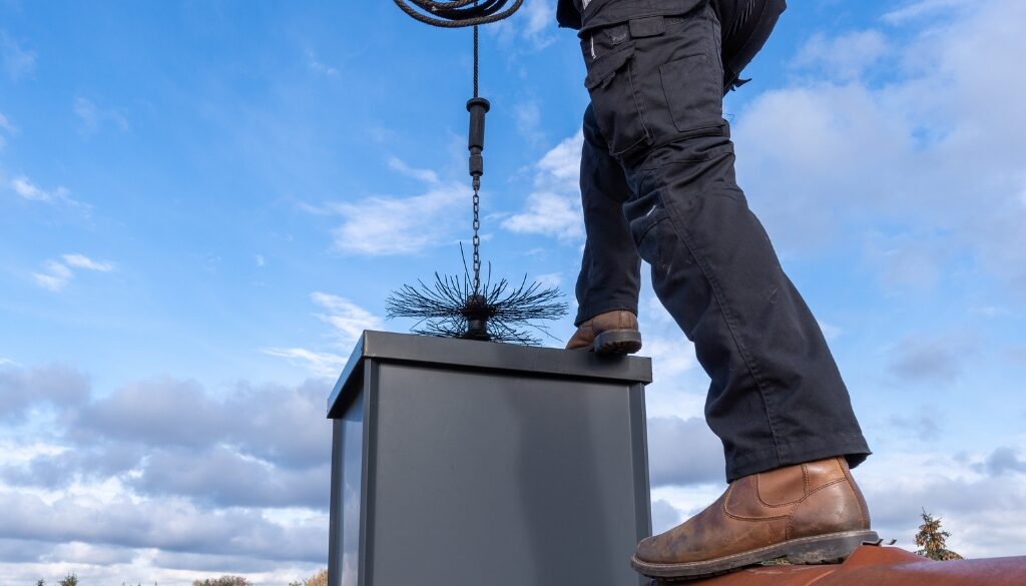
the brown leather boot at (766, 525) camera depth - 1.68 metres
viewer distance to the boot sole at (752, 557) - 1.68 metres
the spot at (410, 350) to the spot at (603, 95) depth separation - 0.39 metres
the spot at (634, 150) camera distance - 1.86 metres
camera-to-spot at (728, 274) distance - 1.74 metres
